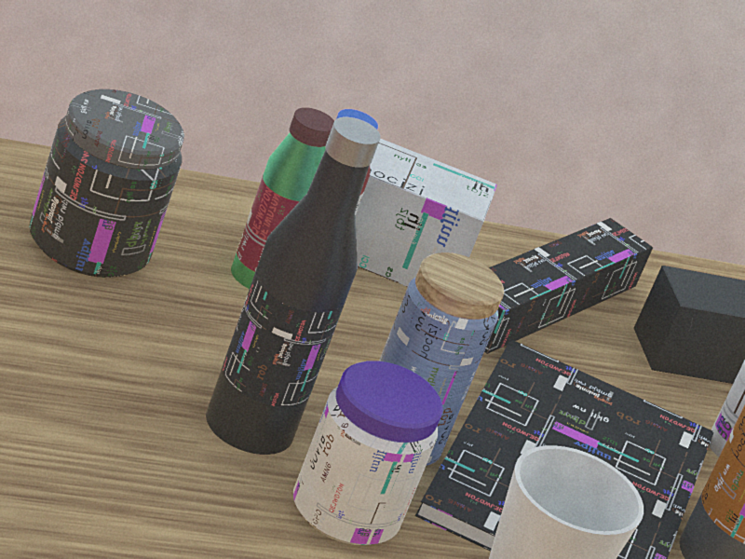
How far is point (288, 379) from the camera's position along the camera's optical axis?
1.593 meters

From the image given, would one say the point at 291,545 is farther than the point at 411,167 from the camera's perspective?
No

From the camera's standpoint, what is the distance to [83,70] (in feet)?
7.098

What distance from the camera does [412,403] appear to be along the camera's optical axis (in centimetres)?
154.5

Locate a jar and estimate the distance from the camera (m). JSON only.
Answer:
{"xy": [368, 453], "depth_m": 1.531}

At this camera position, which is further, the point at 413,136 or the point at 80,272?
the point at 413,136

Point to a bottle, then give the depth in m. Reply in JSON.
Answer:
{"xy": [294, 302], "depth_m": 1.561}

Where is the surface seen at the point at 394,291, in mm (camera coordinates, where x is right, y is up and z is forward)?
(16, -9, 1845)

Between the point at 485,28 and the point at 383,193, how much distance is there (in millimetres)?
435

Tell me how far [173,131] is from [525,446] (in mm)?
322

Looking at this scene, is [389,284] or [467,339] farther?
[389,284]

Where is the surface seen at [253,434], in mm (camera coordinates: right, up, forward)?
(-76, -100, 1614)

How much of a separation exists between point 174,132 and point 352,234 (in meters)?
0.213

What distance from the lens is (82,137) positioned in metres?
1.685

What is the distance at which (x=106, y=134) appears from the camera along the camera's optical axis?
1686 millimetres

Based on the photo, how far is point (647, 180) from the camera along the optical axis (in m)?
2.347

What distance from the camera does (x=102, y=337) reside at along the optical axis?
5.503 feet

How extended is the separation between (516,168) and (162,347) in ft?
2.274

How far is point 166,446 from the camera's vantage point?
62.95 inches
